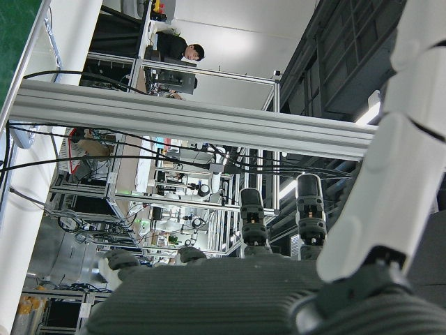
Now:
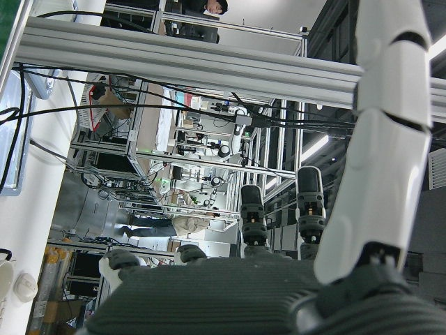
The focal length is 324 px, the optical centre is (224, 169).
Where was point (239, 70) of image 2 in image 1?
[210, 123]
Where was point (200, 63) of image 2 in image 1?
[175, 118]
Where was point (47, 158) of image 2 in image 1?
[26, 204]
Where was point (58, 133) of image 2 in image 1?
[38, 180]
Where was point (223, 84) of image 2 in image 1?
[196, 136]
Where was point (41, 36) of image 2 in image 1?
[28, 96]
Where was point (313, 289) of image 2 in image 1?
on the gripper
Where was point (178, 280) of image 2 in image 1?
on the gripper
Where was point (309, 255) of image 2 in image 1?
on the gripper
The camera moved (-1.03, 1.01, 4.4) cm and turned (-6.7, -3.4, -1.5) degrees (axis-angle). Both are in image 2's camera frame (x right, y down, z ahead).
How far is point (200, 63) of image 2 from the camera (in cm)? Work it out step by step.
Same point in image 1: (175, 118)
Lens distortion: small
Corrected for the turn = (175, 118) rotated by (6.7, 3.4, 1.5) degrees = (195, 78)
Parallax in y = 78 - 63 = 15 px
Pixels from centre = 78 - 169 = -91 px
Depth = (focal length * move down - pixels from centre * move ahead) / parallax = (324 * 1.01 - (-91) * 4.4) / 15 = (327.24 - (-400.4)) / 15 = 727.64 / 15 = 48.5 cm
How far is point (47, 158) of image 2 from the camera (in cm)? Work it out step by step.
Same point in image 1: (26, 204)
Lens distortion: small
Corrected for the turn = (26, 204) rotated by (6.7, 3.4, 1.5) degrees = (52, 161)
Parallax in x = 52 - 47 = 5 px, too small to triangulate
Depth by eye ~ 100.7 cm
